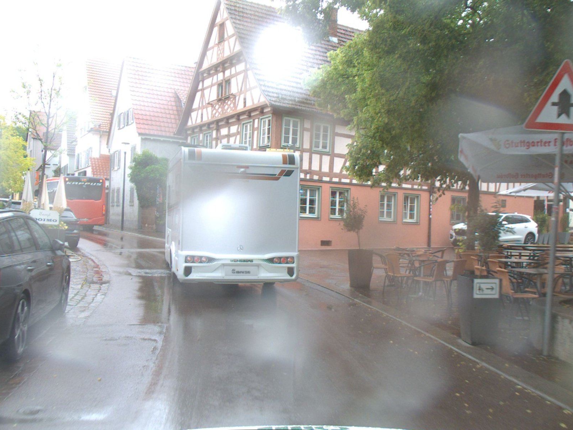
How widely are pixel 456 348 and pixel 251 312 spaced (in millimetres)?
4289

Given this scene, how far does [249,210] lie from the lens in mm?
10253

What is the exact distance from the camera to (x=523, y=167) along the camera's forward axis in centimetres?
1133

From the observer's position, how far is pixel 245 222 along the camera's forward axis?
10.2 meters

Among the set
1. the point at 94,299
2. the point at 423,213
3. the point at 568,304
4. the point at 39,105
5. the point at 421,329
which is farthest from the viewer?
the point at 423,213

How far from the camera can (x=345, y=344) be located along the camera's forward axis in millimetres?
6810

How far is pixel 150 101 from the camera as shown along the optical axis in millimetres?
38435

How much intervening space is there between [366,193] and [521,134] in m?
17.7

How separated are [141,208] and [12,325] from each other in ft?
107

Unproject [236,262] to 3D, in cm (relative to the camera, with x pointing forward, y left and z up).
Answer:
(1014, 88, -79)

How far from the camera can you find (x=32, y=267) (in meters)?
6.00

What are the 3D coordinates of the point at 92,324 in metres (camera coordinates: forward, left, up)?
(7.78, 2.63, -1.41)

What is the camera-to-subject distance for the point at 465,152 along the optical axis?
8520 mm

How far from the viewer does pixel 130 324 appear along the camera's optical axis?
767 centimetres

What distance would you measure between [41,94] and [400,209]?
51.7ft

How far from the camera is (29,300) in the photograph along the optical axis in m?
5.12

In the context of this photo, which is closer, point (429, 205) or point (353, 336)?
point (353, 336)

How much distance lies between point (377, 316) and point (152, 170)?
26957mm

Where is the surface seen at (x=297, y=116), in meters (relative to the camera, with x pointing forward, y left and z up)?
(23.24, -0.41, 3.78)

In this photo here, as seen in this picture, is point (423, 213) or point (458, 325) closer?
point (458, 325)

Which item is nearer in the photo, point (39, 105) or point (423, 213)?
point (39, 105)

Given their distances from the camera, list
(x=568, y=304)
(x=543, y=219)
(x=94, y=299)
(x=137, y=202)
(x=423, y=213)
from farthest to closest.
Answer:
(x=137, y=202) > (x=543, y=219) > (x=423, y=213) > (x=94, y=299) > (x=568, y=304)

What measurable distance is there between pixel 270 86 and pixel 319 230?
5.87m
